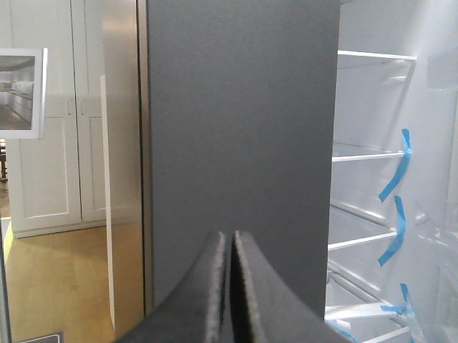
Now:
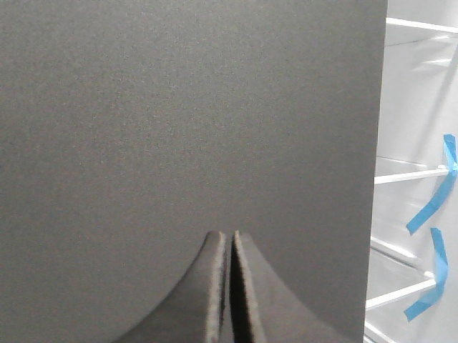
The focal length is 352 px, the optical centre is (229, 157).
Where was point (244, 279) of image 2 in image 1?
on the gripper
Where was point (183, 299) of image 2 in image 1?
on the gripper
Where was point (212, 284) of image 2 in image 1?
on the gripper
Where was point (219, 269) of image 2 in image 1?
on the gripper
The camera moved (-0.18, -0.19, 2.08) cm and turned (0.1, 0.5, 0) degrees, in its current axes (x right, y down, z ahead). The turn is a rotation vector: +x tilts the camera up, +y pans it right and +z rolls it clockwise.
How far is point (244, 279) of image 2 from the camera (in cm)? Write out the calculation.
Match in image 1: it moves with the camera, so can't triangulate
Estimated depth ≈ 8.4 cm
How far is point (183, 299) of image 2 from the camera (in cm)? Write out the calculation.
Match in image 1: it moves with the camera, so can't triangulate
Estimated depth ≈ 7.4 cm
